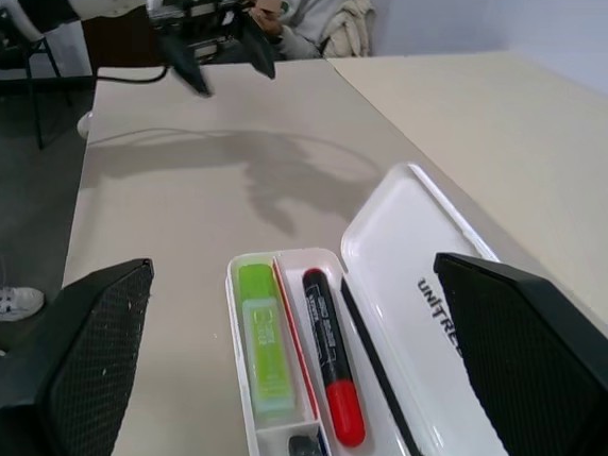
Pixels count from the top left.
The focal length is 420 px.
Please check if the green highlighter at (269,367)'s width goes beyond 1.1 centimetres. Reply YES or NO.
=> YES.
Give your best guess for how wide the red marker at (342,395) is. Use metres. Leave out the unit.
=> 0.018
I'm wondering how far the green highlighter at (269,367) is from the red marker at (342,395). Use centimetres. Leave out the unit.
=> 5.1
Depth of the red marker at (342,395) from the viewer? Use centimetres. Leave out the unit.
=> 25.6
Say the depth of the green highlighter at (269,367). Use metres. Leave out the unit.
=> 0.277
